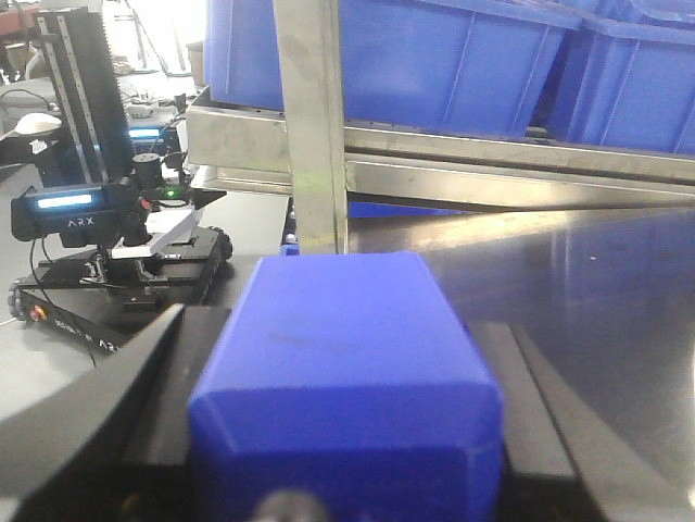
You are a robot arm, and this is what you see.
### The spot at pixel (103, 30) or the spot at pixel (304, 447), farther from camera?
The spot at pixel (103, 30)

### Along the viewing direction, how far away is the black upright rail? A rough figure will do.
Approximately 51 inches

